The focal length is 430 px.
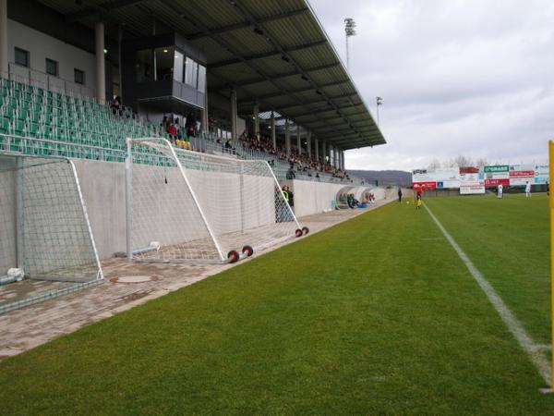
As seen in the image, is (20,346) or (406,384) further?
(20,346)

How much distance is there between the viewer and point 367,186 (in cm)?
6097

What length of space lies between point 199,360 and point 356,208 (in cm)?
3367

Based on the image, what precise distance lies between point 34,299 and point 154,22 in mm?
18772

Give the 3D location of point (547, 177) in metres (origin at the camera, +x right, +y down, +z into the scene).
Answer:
(43.22, -4.95, 68.44)

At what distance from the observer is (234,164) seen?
15.7 metres

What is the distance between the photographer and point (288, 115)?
43.6 meters

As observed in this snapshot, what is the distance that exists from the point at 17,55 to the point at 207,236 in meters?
12.2

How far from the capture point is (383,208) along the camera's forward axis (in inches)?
1359

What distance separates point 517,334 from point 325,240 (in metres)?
8.42

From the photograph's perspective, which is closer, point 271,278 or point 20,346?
point 20,346

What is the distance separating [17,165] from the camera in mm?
7375

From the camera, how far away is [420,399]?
108 inches

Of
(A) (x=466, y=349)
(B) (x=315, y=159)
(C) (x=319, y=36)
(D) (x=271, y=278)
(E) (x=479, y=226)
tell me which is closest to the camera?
(A) (x=466, y=349)

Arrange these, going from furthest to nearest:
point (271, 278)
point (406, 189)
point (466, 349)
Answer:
point (406, 189) → point (271, 278) → point (466, 349)

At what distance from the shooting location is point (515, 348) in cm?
360

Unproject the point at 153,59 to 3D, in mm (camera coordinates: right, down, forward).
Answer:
(-6387, -7678, 22156)

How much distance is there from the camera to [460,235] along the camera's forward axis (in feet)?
41.7

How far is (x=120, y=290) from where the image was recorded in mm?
6426

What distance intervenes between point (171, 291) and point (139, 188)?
530 cm

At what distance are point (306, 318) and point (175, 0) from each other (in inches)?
733

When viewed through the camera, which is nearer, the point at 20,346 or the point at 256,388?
the point at 256,388

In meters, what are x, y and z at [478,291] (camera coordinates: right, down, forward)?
(2.65, 1.10, 5.62)
